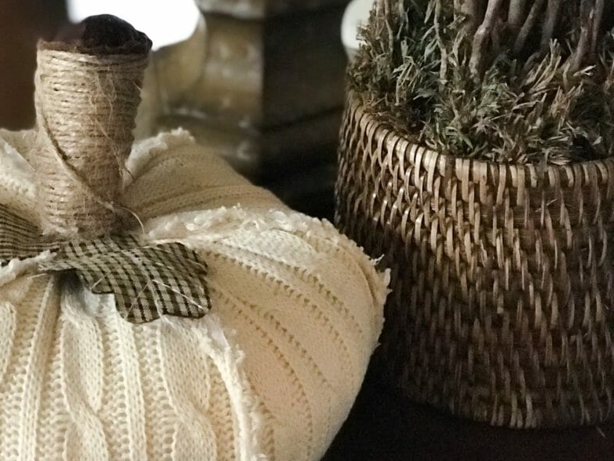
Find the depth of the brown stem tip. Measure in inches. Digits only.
25.6

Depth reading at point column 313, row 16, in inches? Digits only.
32.9

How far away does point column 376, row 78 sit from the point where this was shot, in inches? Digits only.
27.4

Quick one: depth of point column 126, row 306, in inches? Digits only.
24.3

